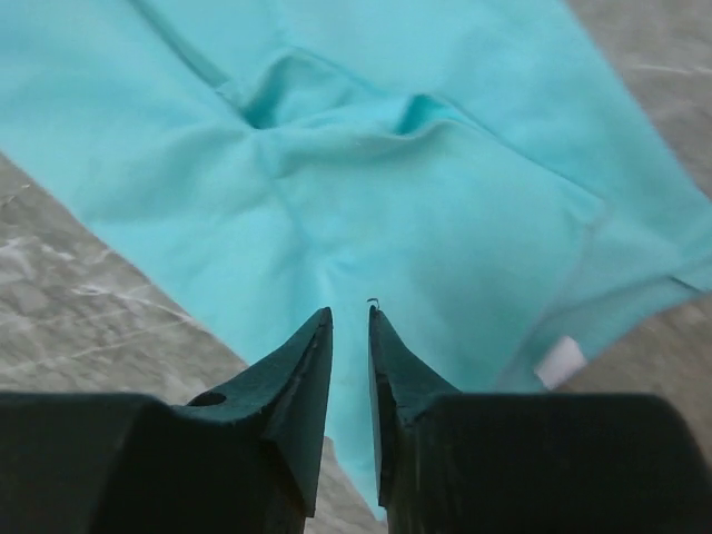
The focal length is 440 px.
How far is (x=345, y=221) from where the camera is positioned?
0.687ft

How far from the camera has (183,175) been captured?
20.8cm

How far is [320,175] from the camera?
0.206 meters

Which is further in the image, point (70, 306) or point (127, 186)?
point (70, 306)

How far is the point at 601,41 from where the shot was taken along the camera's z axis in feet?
0.664

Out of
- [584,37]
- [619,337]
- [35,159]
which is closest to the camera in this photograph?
[584,37]

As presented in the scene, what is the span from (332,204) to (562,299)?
13.3 centimetres

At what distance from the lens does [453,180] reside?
0.207m

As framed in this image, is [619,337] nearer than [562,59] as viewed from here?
No

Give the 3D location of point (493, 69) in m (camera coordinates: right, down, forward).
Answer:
(0.060, -0.091, 0.203)

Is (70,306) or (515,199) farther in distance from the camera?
(70,306)

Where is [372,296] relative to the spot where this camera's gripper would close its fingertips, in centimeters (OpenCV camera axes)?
(0.9, -0.2, 7.2)

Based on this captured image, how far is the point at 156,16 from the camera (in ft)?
0.672

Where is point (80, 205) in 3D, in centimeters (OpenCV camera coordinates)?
(-14.4, -3.0, 22.1)

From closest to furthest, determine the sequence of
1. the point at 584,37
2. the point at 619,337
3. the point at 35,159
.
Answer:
the point at 584,37 < the point at 35,159 < the point at 619,337

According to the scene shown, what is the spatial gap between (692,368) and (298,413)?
25.9cm

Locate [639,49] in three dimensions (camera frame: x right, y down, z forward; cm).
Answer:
(12.9, -10.1, 20.3)

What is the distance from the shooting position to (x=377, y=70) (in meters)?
0.203

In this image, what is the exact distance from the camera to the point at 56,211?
23.3 cm

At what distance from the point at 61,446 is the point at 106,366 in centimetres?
26.4

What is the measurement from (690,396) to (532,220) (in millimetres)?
142

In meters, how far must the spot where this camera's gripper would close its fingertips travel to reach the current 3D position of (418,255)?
0.077

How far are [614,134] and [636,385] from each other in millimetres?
142

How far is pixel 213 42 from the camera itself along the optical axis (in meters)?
0.207

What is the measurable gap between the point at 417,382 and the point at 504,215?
160 mm

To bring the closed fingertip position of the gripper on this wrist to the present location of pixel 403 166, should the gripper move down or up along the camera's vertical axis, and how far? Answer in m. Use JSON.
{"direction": "up", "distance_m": 0.065}

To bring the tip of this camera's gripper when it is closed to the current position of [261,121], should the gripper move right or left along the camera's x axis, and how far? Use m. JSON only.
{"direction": "left", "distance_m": 0.043}
